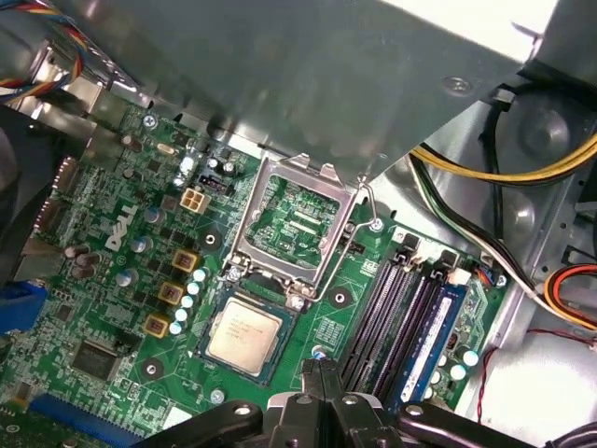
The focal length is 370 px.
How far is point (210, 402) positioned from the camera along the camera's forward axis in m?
0.193

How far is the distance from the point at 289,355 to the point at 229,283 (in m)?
0.049

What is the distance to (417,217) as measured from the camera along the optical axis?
0.670 feet

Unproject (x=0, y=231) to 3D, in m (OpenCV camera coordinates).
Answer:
(-0.114, 0.001, 0.139)

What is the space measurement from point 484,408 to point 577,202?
126 millimetres

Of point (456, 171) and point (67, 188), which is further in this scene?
point (67, 188)

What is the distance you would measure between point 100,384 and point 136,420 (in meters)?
0.027

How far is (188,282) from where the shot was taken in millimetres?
191

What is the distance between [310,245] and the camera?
196 millimetres

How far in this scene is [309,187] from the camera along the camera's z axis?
0.570 feet

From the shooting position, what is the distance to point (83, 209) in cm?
19.5

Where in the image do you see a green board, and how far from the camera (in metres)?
[122,307], 0.194 metres

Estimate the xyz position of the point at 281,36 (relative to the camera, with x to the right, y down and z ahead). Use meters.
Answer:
(-0.004, -0.043, 0.081)

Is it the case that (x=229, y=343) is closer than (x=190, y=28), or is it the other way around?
(x=190, y=28)

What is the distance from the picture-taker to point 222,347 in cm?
18.8

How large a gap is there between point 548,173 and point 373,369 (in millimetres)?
121

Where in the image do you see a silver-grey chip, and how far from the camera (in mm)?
(243, 337), 187 mm

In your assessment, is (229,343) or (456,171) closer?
(456,171)

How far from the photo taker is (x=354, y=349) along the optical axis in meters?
0.189
